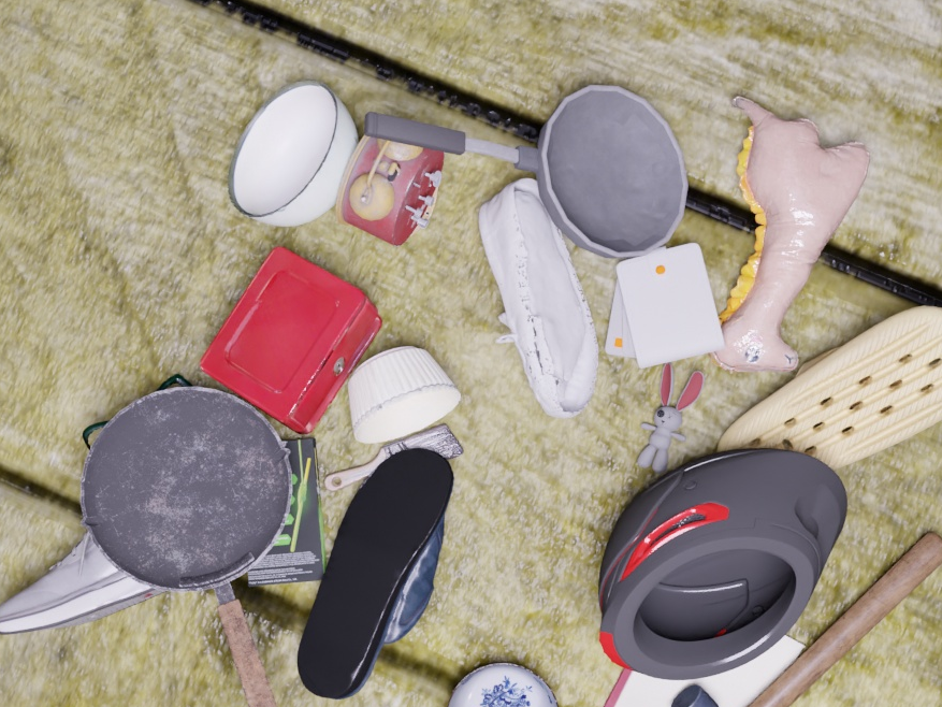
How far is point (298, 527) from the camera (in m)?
1.028
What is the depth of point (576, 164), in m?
0.947
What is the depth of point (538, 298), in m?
0.977
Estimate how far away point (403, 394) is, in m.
0.972
